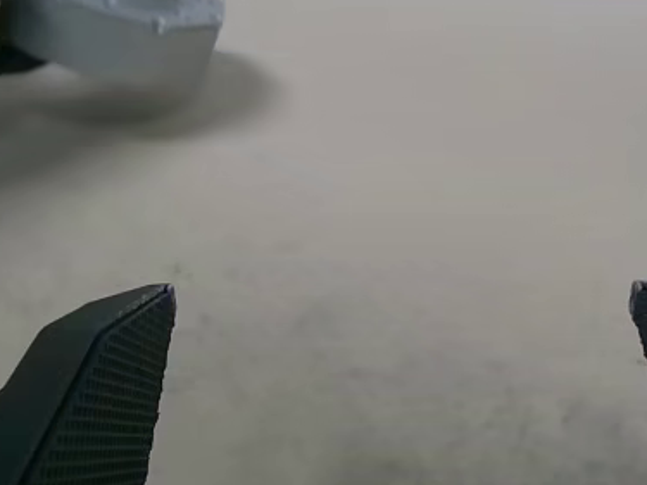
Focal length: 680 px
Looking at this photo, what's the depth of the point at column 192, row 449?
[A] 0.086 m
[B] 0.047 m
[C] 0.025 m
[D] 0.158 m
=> [D]
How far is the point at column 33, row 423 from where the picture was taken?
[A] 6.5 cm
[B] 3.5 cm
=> [A]
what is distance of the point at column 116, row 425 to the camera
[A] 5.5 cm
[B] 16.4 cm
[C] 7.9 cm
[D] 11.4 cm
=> [C]
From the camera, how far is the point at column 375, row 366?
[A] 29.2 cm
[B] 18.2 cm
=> [B]
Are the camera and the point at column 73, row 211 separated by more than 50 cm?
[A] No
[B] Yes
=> [A]
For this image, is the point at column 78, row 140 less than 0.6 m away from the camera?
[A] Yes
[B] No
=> [A]
